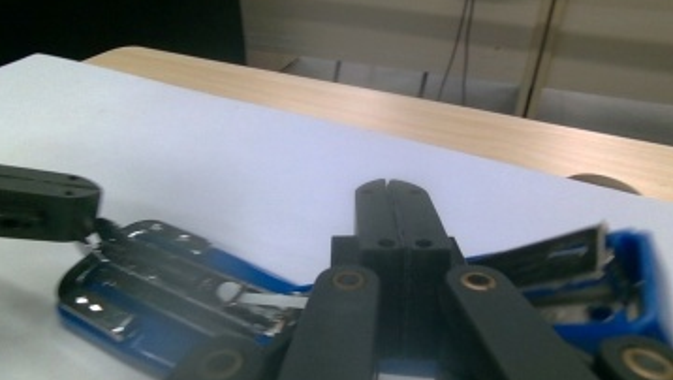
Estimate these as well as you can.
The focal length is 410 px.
Q1. Any idea how far the spot at <38, 0> is from the spot at <408, 63> in m?
A1. ~0.985 m

Q2. Any idea how far the spot at <557, 12> is from the spot at <557, 164> in m?
A2. ~1.066 m

Q3. Any idea how far the spot at <309, 23> is from the spot at <405, 251> in m?
A3. ~1.481 m

Q4. closer one? the spot at <309, 23> / the spot at <96, 324>
A4. The spot at <96, 324>

Q5. Tell me how far into the scene the spot at <557, 164> sits, measured from the camera. Measure in m.
A5. ~0.278 m

Q6. Where along the depth axis is the spot at <408, 63>, counting from the camera in m?
A6. ~1.351 m

Q7. What's the distance to the spot at <405, 251> from the camera position in m?
A7. ~0.077 m

